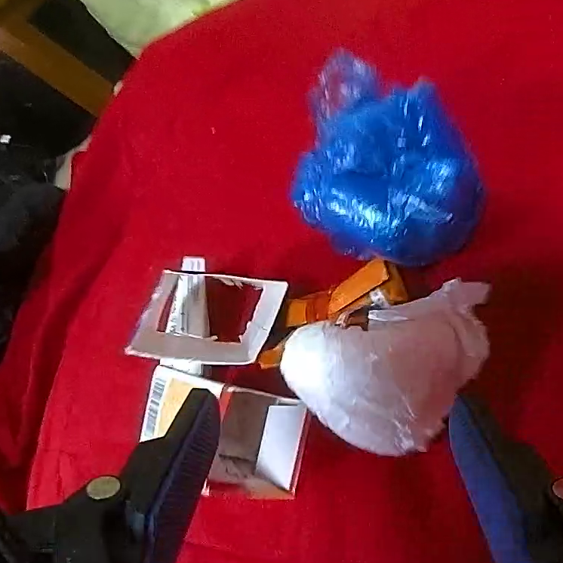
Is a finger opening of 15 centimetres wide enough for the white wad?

Yes

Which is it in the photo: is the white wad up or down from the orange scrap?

Down

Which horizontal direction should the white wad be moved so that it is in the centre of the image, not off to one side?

Left

